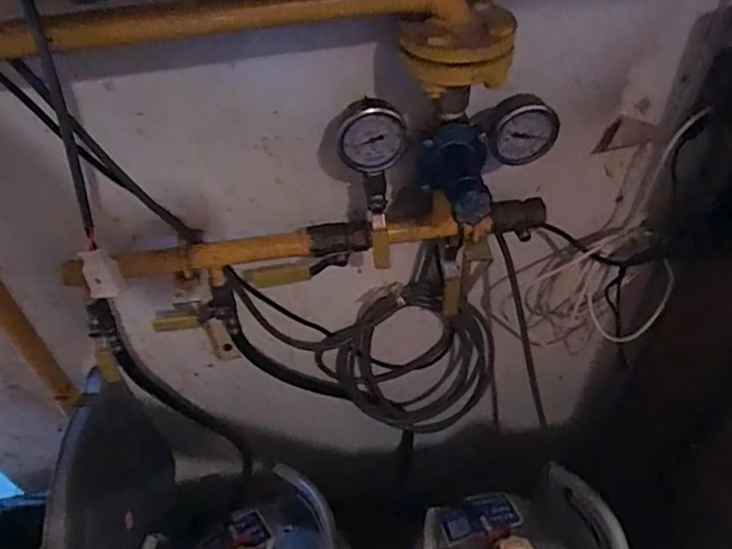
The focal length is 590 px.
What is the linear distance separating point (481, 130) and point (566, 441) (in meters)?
0.746

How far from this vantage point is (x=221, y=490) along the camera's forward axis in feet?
3.624

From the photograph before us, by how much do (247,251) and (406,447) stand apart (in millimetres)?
677

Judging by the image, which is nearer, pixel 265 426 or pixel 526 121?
pixel 526 121

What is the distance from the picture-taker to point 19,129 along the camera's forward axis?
1.826ft

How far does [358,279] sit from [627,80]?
0.381 metres

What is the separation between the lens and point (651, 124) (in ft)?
2.187

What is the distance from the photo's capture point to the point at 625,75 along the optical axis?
1.996ft

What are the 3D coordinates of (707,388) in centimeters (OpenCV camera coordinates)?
(54.3, 18.1, 93.4)

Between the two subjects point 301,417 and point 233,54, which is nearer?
point 233,54

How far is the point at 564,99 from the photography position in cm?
61.6

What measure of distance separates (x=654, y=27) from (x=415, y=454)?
0.852 metres

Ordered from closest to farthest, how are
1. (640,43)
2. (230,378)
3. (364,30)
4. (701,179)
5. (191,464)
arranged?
(364,30) → (640,43) → (701,179) → (230,378) → (191,464)

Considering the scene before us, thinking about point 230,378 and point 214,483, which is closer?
point 230,378

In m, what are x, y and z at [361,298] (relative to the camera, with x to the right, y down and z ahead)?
(-0.007, 0.033, 0.786)

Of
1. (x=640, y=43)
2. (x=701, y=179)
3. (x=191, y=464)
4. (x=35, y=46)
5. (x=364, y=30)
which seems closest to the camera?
(x=35, y=46)

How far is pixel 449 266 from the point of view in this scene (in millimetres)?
701

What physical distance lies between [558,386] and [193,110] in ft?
2.535

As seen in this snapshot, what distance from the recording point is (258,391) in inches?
35.05

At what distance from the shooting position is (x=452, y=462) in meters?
1.143

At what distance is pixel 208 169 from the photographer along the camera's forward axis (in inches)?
24.34

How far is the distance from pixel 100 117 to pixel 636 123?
56.4 cm

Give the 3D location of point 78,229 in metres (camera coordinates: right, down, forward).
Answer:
(-0.314, -0.049, 0.642)
